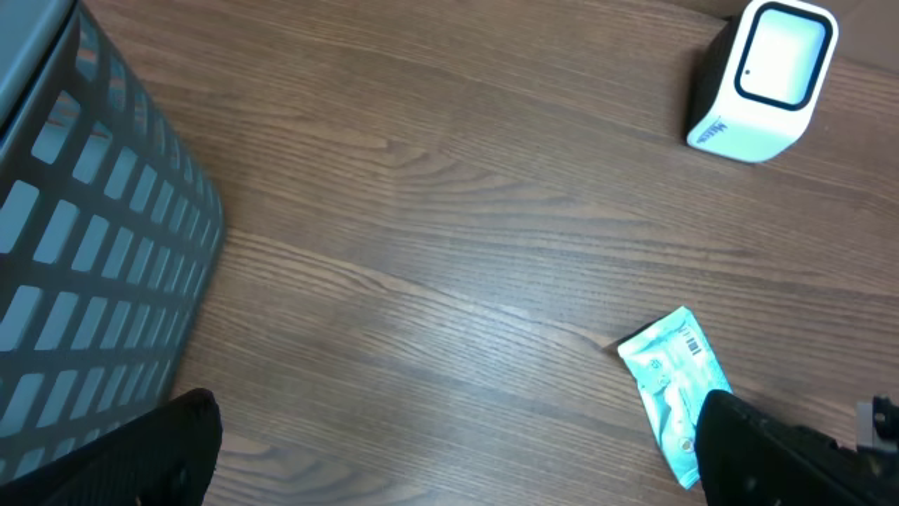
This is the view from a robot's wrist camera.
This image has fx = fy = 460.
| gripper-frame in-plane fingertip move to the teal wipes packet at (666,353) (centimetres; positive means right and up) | [+19, -18] |
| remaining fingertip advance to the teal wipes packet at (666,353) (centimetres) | 25 |
